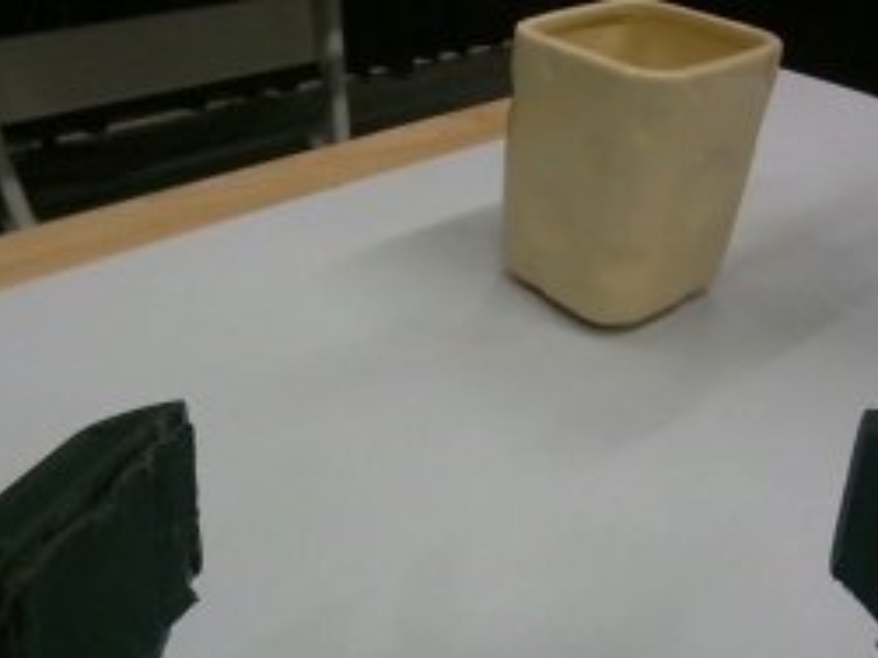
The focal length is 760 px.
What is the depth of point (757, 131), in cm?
30.2
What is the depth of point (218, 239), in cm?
39.2
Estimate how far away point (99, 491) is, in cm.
7.5
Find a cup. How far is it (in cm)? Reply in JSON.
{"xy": [634, 159], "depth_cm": 27.6}
